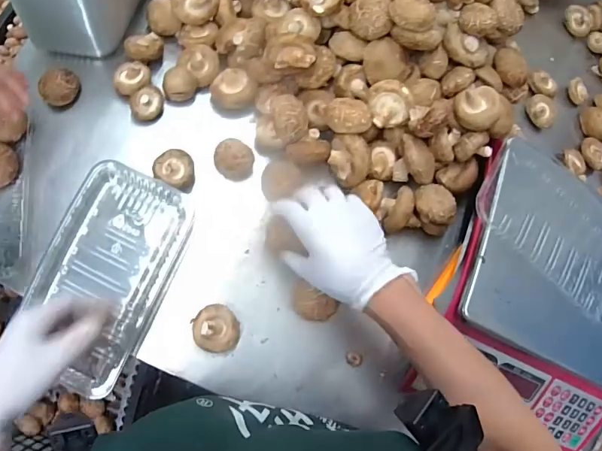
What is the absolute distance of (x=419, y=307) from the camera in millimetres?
382

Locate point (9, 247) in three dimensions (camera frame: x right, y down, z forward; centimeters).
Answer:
(-33.4, 2.3, 45.4)

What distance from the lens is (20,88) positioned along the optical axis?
401 millimetres

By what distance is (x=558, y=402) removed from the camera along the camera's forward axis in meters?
0.46

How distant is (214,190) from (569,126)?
0.56m

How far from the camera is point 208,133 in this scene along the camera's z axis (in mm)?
523

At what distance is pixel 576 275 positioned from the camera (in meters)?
0.46

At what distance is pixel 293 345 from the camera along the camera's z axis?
494 mm

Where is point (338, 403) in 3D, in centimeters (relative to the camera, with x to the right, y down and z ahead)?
(4.4, 20.2, 49.7)

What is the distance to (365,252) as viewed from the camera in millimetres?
401

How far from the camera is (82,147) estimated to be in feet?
1.63

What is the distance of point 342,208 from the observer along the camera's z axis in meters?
0.43

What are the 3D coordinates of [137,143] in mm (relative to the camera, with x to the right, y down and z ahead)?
(-188, -97, 506)
